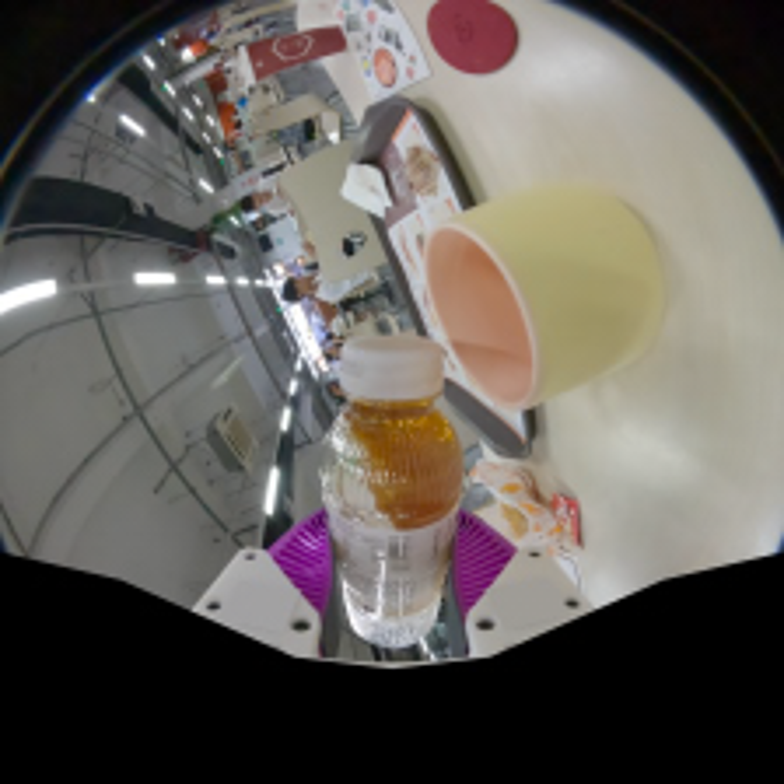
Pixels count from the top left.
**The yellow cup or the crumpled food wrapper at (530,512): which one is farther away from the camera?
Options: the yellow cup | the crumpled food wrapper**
the crumpled food wrapper

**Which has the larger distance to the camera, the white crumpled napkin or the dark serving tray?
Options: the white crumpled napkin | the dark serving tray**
the dark serving tray

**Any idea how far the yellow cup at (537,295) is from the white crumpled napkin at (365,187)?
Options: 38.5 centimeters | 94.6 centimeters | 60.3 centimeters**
38.5 centimeters

